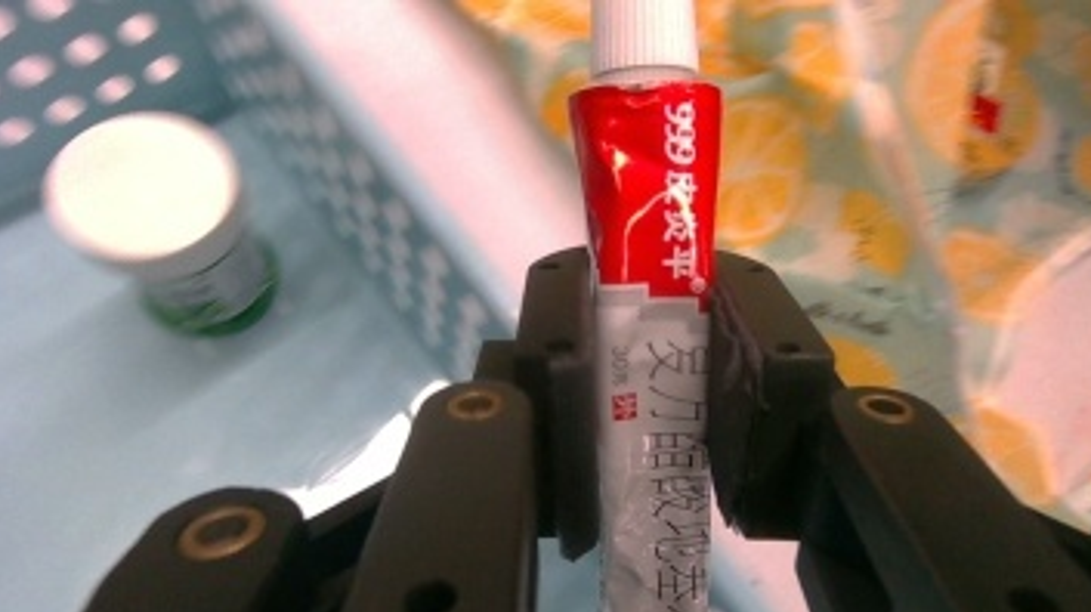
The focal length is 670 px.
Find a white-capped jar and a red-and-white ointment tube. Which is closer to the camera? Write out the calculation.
White-capped jar: pixel (143, 177), depth ≈ 16.3 cm
Red-and-white ointment tube: pixel (647, 112), depth ≈ 7.9 cm
Comparison: 7.9 < 16.3
Closer: red-and-white ointment tube
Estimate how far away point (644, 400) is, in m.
0.08
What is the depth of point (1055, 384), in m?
0.27
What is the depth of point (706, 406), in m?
0.09
